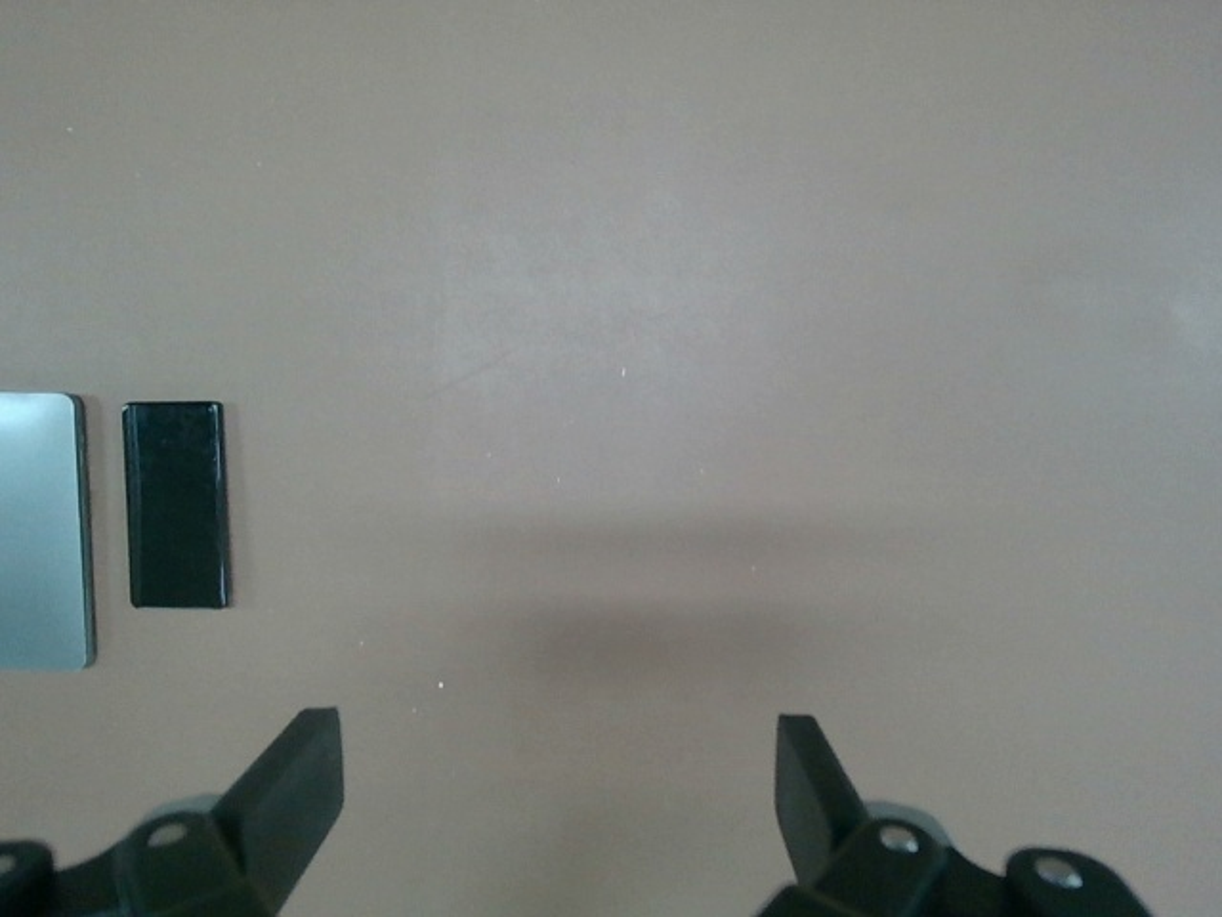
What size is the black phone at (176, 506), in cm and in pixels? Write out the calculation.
True size ≈ 15.6 cm
Opposite edges: (172, 401), (181, 605)
Size in the image = sqrt((181 - 172)^2 + (605 - 401)^2) = 204 px
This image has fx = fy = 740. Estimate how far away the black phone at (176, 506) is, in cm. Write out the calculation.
Depth = focal length * true size / size in the image = 740 * 15.6 / 204 = 56.6 cm
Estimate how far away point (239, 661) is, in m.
0.57
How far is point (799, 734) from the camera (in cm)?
13.6
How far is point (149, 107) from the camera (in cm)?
53.6
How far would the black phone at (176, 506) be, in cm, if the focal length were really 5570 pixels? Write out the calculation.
Depth = focal length * true size / size in the image = 5570 * 15.6 / 204 = 425.9 cm
